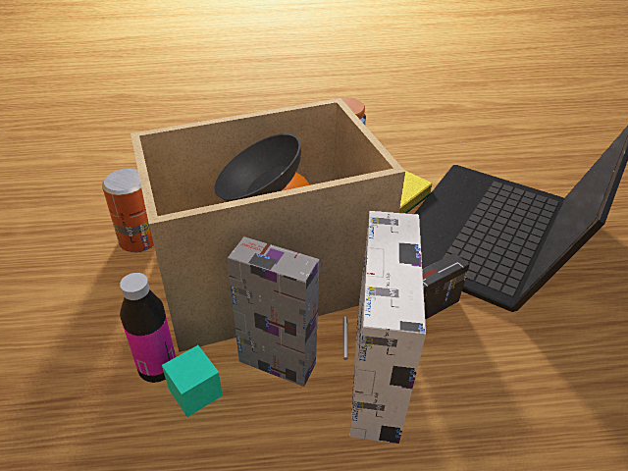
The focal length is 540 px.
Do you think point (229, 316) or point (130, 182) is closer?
point (229, 316)

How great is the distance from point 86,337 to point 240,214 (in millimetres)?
306

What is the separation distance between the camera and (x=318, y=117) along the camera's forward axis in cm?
77.4

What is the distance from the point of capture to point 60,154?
1.060m

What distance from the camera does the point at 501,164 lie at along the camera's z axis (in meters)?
1.055

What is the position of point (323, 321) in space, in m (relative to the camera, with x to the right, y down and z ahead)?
(0.013, 0.119, 0.747)

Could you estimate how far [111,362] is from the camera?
0.684 metres

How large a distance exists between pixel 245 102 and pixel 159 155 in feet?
1.828

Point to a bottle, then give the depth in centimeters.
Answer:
[145,328], 59.7 centimeters

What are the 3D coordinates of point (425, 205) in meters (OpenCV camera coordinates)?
(0.190, -0.051, 0.932)

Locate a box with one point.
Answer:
(444, 284)

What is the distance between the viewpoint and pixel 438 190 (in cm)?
96.5

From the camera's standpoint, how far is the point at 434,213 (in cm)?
91.6

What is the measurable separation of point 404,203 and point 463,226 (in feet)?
0.332

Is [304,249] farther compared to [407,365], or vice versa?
[304,249]

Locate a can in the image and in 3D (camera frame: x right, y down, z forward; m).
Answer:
[128, 210], at (-0.277, -0.037, 0.784)

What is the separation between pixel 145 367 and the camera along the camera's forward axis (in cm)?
64.3

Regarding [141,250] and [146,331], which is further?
[141,250]

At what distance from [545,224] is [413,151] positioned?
0.297 metres

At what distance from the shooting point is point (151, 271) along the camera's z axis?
813 mm
